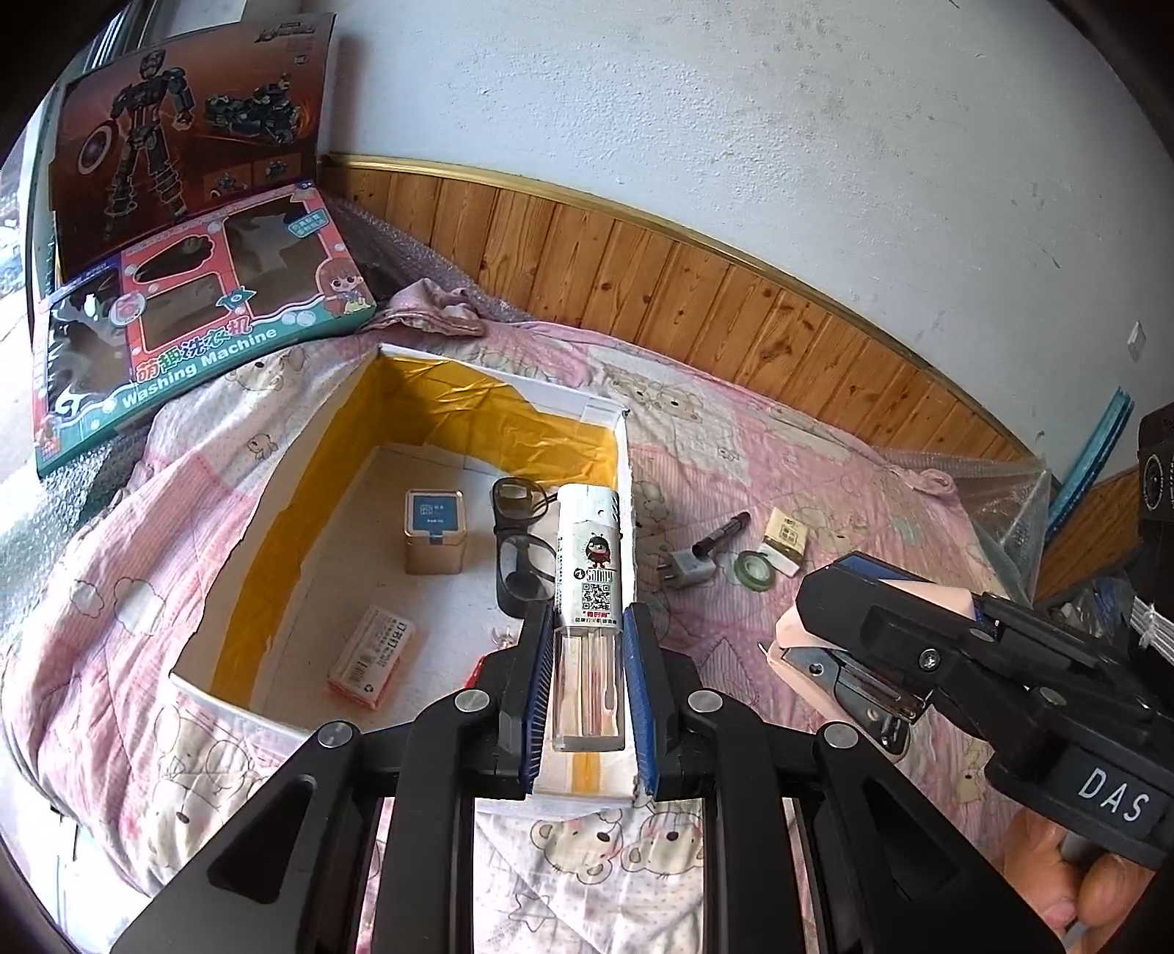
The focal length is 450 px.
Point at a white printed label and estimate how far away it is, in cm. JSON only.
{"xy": [588, 558], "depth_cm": 13.1}
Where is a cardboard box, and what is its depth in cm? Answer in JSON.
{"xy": [320, 555], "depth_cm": 31.3}
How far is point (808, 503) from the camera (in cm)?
58.4
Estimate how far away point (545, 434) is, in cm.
40.3
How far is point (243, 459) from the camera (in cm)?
34.8
